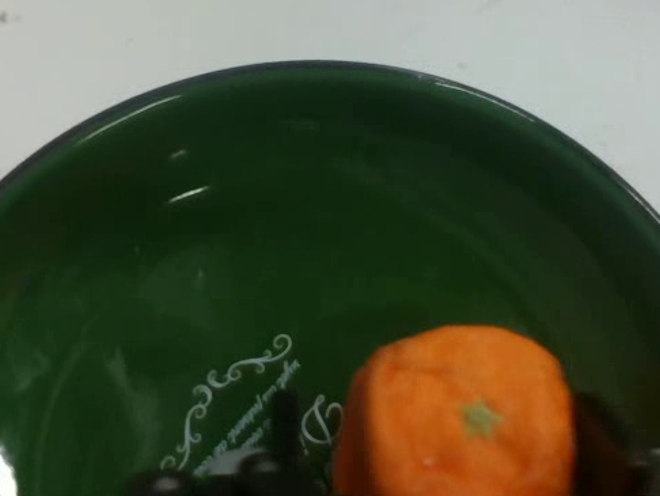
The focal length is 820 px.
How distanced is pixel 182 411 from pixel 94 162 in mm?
77

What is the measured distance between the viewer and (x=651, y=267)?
0.726 ft

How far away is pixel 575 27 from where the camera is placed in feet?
0.962

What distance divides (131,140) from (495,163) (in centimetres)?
10.7

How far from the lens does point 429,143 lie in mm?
249

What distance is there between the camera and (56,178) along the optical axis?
9.22 inches

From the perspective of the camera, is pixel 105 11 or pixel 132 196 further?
pixel 105 11

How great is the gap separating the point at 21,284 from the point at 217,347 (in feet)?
0.193

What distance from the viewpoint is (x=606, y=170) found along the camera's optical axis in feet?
0.757

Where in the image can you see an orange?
(462, 432)

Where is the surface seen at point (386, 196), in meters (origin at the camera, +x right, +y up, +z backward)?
(0.017, 0.016, -0.255)

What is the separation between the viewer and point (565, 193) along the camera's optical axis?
9.26 inches

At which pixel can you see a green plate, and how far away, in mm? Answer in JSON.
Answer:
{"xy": [137, 292], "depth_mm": 245}

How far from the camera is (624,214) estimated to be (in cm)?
22.6

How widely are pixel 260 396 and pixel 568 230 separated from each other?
3.91 inches

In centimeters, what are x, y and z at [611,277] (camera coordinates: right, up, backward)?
(7.7, -0.8, -22.9)

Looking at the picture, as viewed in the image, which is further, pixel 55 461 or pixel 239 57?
pixel 239 57

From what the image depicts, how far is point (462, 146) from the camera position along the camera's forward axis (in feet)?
0.807

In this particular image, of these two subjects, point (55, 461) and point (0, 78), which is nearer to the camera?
point (55, 461)
